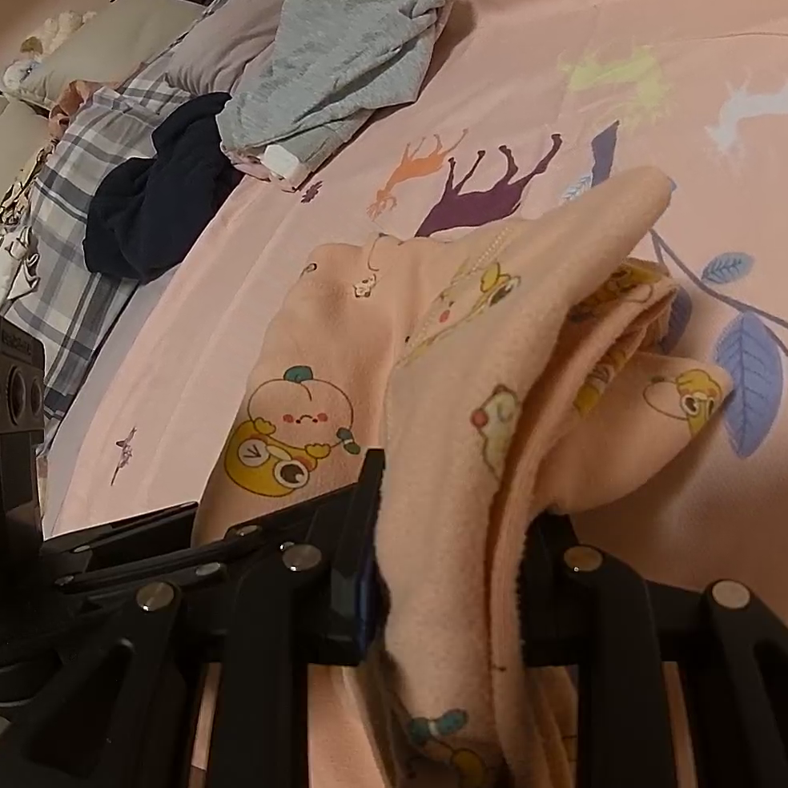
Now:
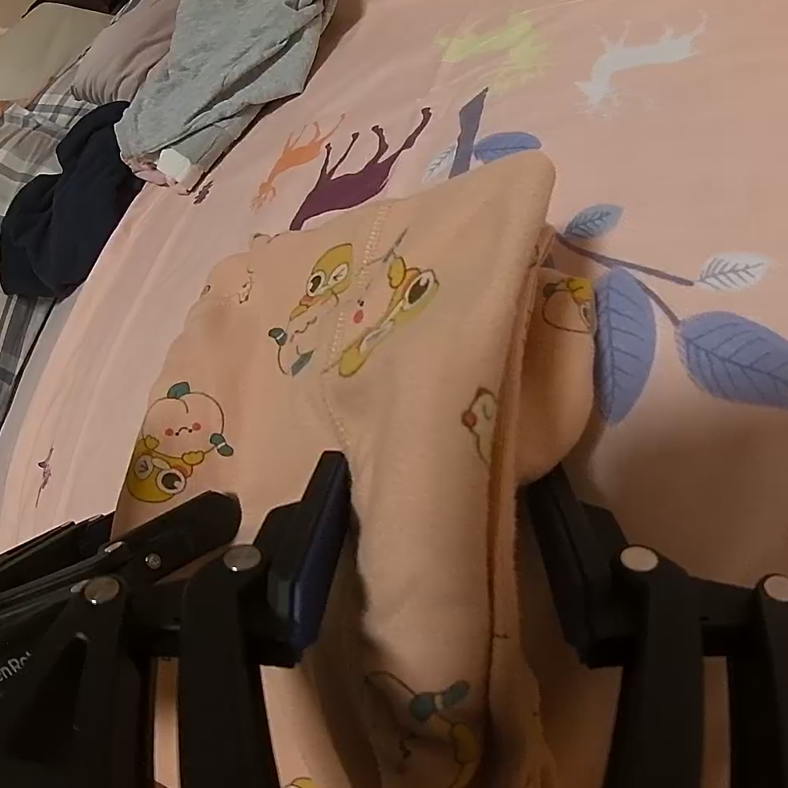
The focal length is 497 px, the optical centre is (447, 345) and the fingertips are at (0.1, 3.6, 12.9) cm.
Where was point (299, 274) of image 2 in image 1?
[433, 282]
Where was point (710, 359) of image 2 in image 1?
out of view
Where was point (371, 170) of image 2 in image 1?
[502, 190]
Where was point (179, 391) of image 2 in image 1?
[300, 375]
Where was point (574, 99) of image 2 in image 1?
[703, 144]
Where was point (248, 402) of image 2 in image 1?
[379, 400]
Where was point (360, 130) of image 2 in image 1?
[486, 148]
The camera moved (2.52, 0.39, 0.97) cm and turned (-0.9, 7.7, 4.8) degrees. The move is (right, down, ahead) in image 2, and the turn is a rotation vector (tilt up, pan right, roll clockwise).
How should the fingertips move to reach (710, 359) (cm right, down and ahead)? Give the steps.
Match in image 1: out of view, so can't triangulate
Depth: about 11.2 cm
Right of the camera: about 6.6 cm
Down from the camera: about 0.3 cm
Offset = (right, down, depth) - fingertips = (6.6, 0.3, 11.2) - (0.1, 3.6, 12.9) = (6.5, -3.3, -1.7) cm
If I closed now, would that point be between the fingertips? no
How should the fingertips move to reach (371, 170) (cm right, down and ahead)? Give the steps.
Match in image 1: (502, 190)
Lens distortion: too large to triangulate
Depth: about 22.8 cm
Right of the camera: about -3.6 cm
Down from the camera: about -8.5 cm
Offset = (right, down, depth) - fingertips = (-3.6, -8.5, 22.8) - (0.1, 3.6, 12.9) = (-3.7, -12.1, 9.9) cm
If I closed now, would that point be between the fingertips? no
